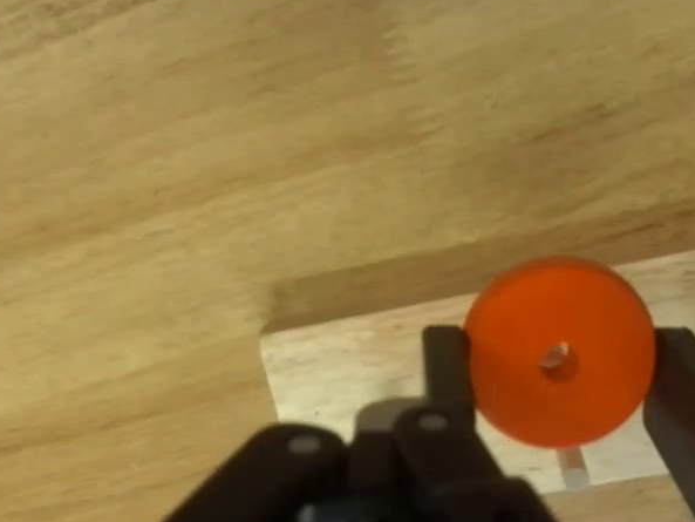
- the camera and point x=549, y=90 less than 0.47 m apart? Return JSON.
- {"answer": true}
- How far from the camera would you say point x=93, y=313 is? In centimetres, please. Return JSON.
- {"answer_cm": 22.5}
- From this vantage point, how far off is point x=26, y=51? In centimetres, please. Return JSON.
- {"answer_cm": 21.1}
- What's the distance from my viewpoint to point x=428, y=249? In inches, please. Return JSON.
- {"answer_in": 8.3}
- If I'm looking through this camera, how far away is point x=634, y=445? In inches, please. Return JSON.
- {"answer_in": 8.0}
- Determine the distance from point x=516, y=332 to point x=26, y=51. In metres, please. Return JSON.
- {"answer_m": 0.134}
